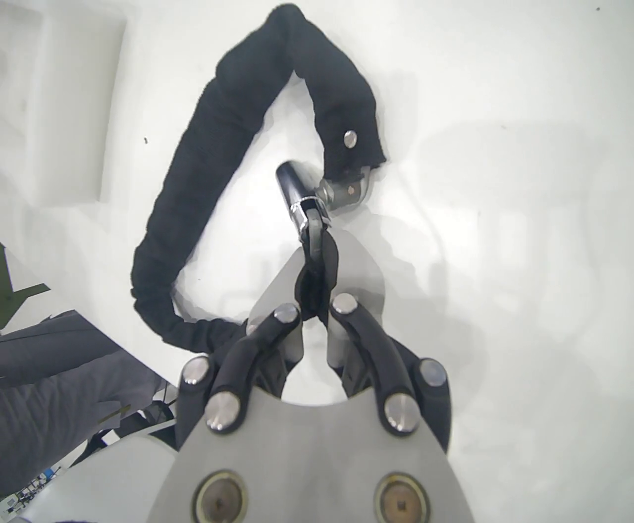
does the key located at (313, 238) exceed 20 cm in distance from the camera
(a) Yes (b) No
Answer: (b)
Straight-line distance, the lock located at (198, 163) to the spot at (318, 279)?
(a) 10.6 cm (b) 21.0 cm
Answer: (a)
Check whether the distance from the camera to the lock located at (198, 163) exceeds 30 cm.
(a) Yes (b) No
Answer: (b)
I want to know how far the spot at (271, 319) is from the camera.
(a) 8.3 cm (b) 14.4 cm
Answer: (a)
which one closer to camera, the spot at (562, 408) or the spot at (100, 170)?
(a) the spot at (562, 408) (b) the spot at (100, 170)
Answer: (a)
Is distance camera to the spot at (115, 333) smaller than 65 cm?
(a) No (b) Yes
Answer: (b)
